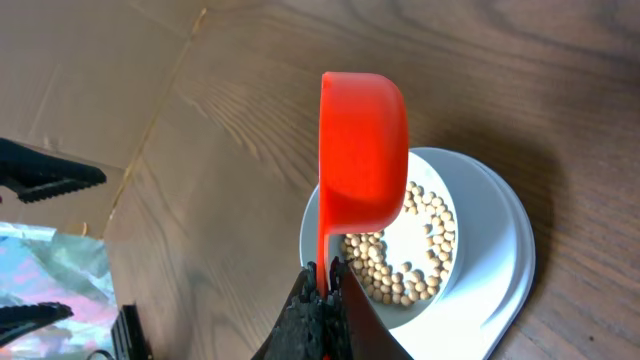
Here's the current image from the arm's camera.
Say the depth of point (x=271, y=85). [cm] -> 49.7 cm
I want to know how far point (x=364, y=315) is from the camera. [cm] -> 6.6 cm
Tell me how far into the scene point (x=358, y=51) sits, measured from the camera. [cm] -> 38.6 cm
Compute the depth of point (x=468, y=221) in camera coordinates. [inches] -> 8.3 in
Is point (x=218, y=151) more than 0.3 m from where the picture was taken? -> yes
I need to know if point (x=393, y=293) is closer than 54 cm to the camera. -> yes
